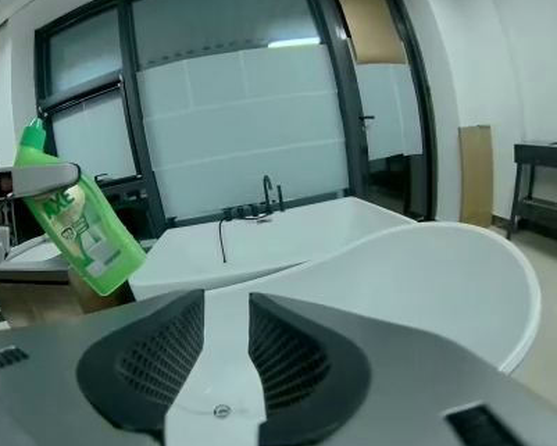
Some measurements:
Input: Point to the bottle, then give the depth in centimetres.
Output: (75, 221), 16 cm
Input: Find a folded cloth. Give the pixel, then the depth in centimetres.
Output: No folded cloth in view, so I can't say.
